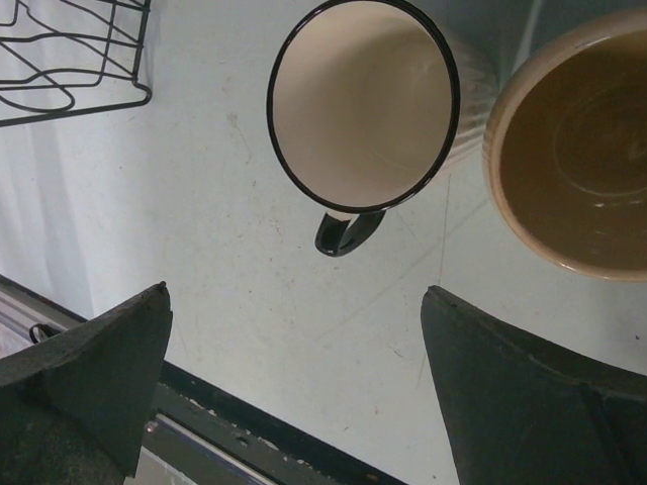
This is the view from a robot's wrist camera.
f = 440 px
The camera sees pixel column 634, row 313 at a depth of 24.0 centimetres.
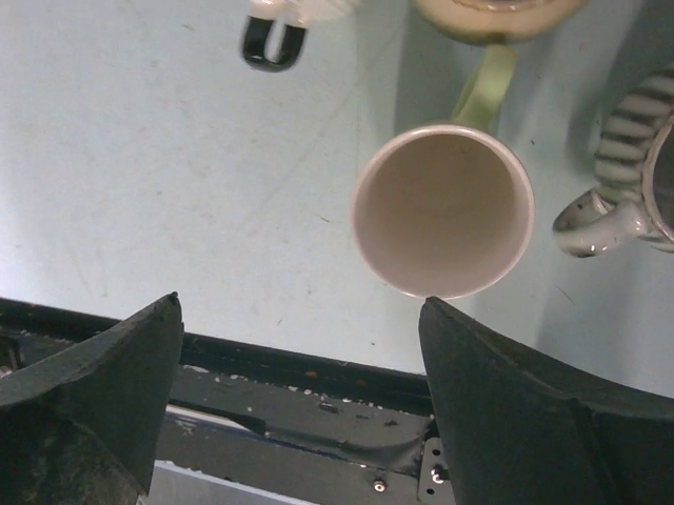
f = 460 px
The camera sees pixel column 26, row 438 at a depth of 6.2 centimetres.
